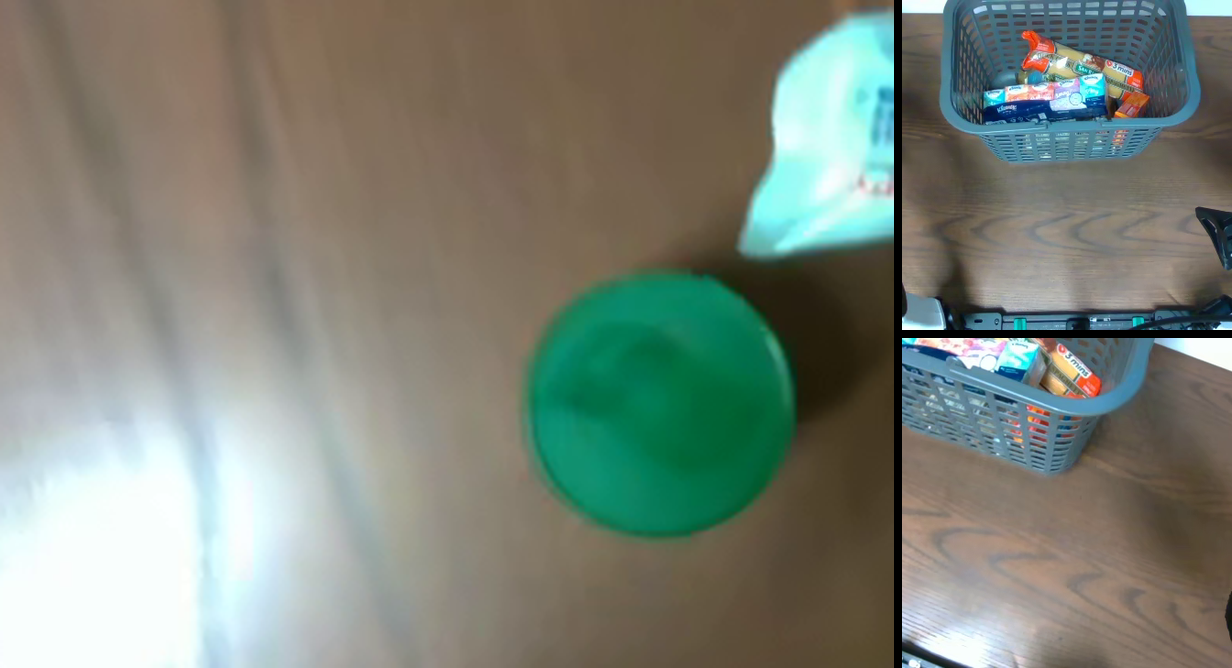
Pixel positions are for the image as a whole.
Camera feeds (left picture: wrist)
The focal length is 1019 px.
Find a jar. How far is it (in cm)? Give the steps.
Position in the image: (661, 404)
Edges: (523, 404), (795, 404)
Apparent size = 795 - 523 = 272 px
Actual size ~ 6.4 cm
Distance = focal length * actual size / apparent size = 1019 * 6.4 / 272 = 24.0 cm
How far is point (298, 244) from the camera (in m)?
0.327
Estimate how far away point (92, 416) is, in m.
0.332
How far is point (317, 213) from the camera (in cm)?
32.7
